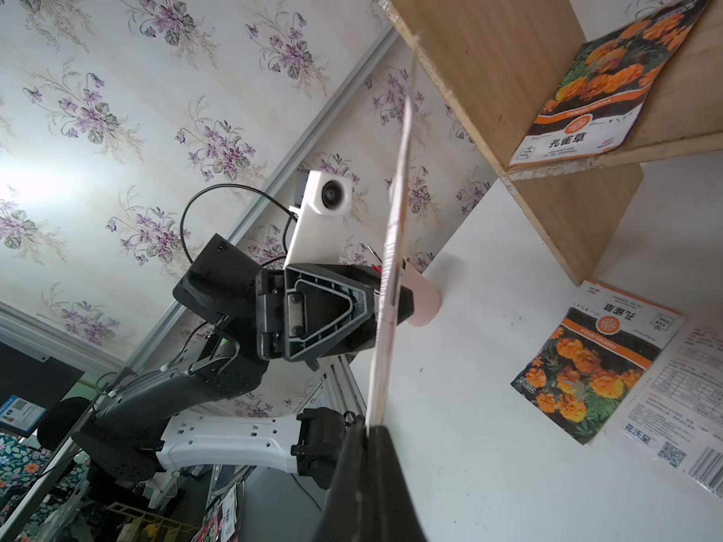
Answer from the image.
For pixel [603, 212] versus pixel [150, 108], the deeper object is pixel [150, 108].
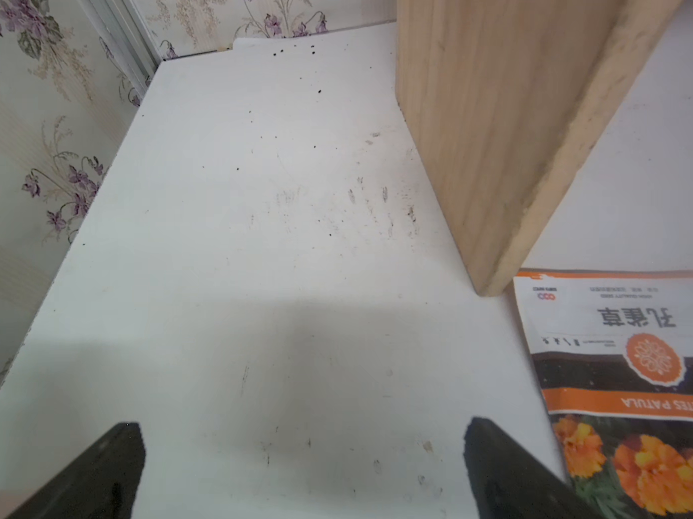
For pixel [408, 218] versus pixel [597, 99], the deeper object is pixel [408, 218].
